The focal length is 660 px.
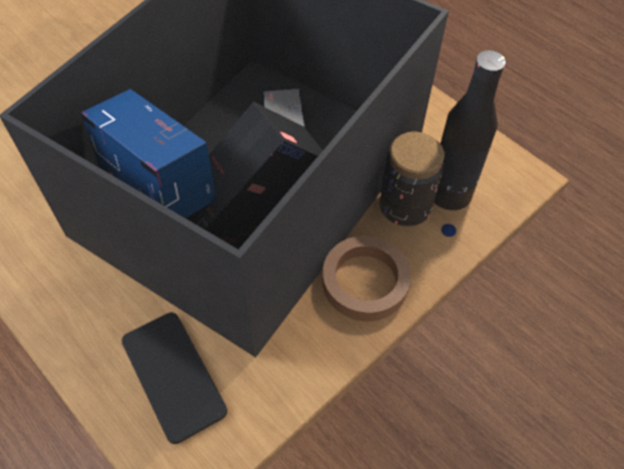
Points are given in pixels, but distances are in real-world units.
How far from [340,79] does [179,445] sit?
536mm

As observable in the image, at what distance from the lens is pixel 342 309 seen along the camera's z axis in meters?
0.773

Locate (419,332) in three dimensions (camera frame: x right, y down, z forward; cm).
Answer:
(25.8, 23.5, 156.6)

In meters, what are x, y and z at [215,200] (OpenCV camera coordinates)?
(-0.106, -0.038, 0.726)

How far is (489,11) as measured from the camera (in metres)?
2.222

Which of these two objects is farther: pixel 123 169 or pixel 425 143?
pixel 425 143

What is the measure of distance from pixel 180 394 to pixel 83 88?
1.167ft

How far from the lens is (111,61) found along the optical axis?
29.56 inches

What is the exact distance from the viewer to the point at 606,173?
184.1cm

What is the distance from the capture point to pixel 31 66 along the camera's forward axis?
3.316 ft

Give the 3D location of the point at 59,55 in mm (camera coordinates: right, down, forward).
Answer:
(-392, -278, 1025)

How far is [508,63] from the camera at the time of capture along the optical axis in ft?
6.835

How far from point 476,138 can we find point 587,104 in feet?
4.665

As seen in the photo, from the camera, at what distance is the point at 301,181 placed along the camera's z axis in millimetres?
616

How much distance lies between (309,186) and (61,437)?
107.2cm

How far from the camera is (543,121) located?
194.7 cm

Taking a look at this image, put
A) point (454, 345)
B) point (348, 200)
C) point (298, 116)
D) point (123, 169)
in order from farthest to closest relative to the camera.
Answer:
point (454, 345) → point (298, 116) → point (348, 200) → point (123, 169)

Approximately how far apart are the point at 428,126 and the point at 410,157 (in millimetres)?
200

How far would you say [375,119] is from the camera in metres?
0.713

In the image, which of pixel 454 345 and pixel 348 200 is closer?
pixel 348 200

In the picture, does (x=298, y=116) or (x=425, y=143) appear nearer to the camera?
(x=425, y=143)

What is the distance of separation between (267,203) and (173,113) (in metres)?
0.241

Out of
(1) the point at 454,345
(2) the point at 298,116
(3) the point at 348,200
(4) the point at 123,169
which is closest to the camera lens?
(4) the point at 123,169
